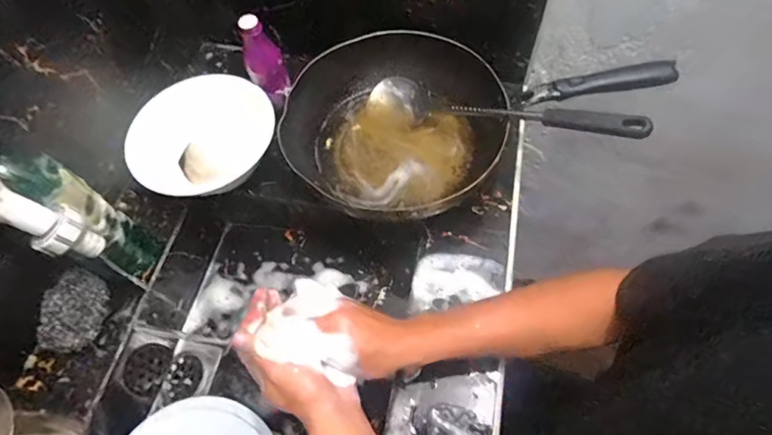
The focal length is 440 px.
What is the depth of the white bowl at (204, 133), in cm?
64.6
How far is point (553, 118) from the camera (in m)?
0.561
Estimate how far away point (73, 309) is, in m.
0.526
